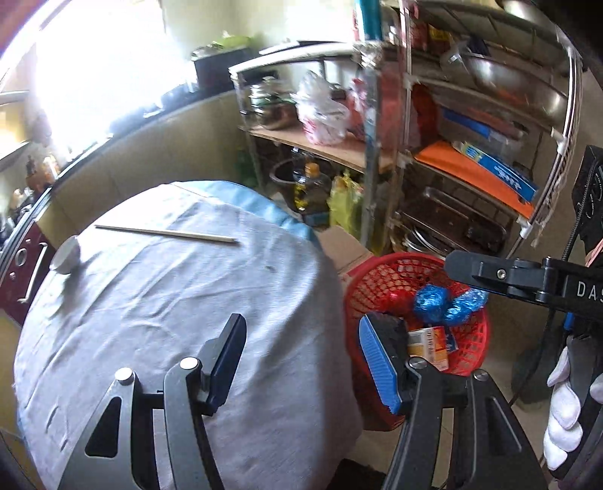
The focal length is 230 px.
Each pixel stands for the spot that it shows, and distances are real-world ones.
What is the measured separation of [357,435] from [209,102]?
5.448 ft

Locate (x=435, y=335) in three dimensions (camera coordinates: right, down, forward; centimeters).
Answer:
(21.7, 12.3, 31.2)

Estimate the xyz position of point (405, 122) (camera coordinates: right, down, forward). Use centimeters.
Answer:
(22.0, -28.7, 38.9)

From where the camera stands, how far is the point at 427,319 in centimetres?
33.9

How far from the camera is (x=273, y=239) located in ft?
1.085

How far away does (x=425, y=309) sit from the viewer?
0.333 meters

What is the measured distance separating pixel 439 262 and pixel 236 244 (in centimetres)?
34.6

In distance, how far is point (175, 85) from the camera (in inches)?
45.39

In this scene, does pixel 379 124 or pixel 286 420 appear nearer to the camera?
pixel 286 420

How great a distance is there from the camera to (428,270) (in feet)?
1.222

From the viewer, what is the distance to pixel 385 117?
435 mm

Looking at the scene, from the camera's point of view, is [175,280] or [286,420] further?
[175,280]

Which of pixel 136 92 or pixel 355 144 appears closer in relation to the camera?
pixel 355 144

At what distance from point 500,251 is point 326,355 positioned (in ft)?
1.836

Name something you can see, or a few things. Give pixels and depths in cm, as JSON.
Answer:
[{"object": "tabletop", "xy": [189, 302], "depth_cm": 29.3}, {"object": "chopstick", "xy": [166, 233], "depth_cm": 40.1}]

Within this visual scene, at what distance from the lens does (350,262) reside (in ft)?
1.799

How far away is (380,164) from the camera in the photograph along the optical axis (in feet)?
1.674

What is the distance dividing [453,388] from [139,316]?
377 millimetres
